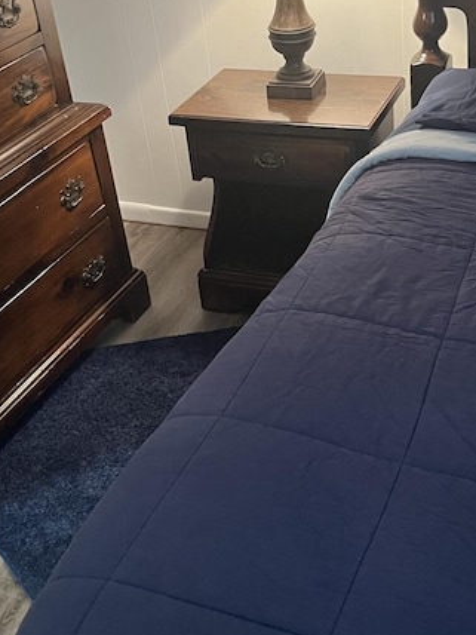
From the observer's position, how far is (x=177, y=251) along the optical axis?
3.01m

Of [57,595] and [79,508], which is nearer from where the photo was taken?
[57,595]

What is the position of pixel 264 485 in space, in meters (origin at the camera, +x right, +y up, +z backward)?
(0.03, -0.21, -1.15)

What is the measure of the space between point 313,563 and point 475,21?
1712mm

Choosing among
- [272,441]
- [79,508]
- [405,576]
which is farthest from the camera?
[79,508]

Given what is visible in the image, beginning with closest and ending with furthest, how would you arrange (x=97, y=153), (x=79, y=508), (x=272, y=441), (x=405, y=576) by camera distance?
(x=405, y=576)
(x=272, y=441)
(x=79, y=508)
(x=97, y=153)

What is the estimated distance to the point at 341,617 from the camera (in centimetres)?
98

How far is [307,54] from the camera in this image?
262cm

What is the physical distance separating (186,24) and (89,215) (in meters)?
0.70

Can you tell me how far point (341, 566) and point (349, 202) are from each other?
963 millimetres

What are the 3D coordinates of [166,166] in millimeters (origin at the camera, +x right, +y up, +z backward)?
(-236, 502, -3046)

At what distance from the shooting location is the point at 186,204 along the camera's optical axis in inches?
122

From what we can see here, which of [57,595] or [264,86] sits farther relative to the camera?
[264,86]

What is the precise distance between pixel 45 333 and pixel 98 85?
39.5 inches

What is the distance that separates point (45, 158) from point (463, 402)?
1357 millimetres

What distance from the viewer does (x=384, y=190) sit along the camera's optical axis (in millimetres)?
1828

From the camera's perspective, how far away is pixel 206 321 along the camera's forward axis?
8.68ft

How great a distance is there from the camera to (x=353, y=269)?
157cm

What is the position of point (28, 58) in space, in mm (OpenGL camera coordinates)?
(-507, 630, -2225)

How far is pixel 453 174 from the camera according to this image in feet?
6.02

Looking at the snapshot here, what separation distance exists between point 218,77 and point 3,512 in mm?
1326

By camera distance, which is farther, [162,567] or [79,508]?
[79,508]

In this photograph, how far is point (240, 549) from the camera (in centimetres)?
107
